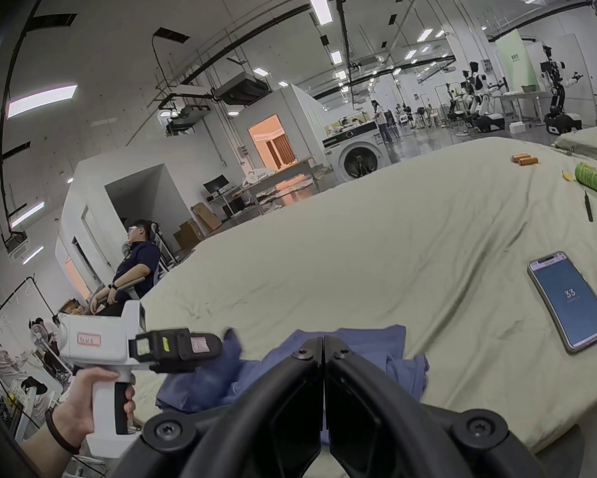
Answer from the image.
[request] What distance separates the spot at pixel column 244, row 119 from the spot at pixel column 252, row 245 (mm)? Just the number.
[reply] 7324
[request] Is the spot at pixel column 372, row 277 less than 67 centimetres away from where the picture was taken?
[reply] Yes
